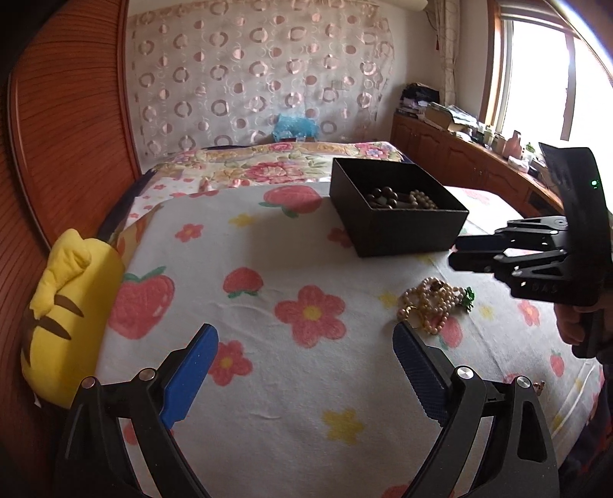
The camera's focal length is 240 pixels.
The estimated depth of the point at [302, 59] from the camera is 1.418 m.
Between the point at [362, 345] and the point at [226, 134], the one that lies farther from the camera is the point at [226, 134].
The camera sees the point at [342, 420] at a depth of 0.122 m.
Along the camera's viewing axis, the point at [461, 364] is 0.146 m out.
